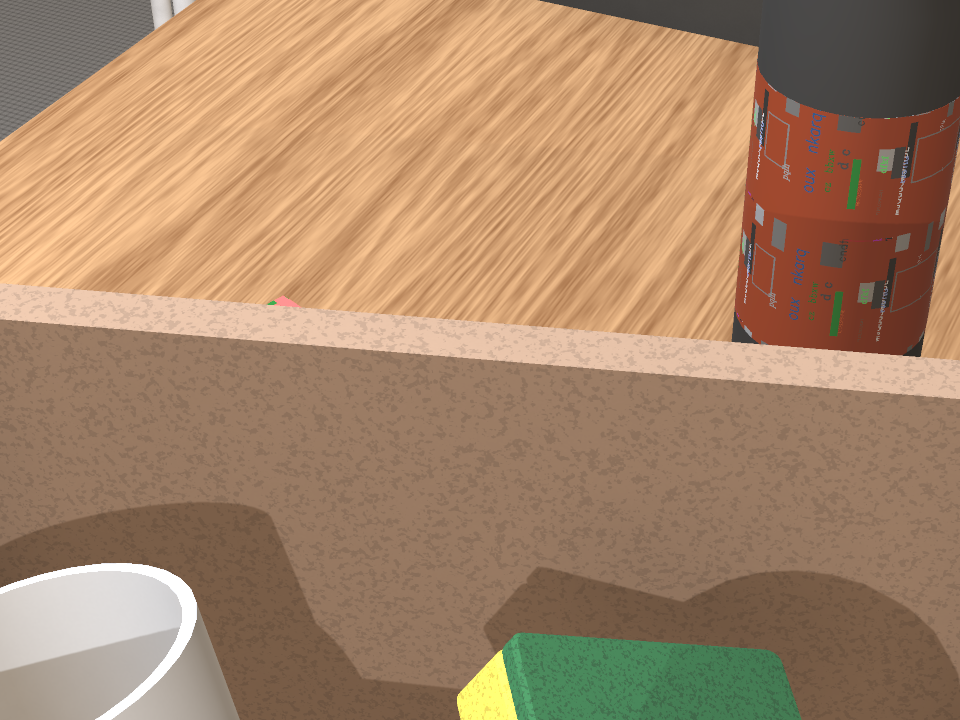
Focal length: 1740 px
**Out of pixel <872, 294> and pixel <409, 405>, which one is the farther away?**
pixel <872, 294>

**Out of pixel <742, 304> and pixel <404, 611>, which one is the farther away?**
pixel <742, 304>

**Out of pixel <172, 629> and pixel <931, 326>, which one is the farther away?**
pixel <931, 326>

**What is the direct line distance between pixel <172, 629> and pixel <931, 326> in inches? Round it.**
19 inches

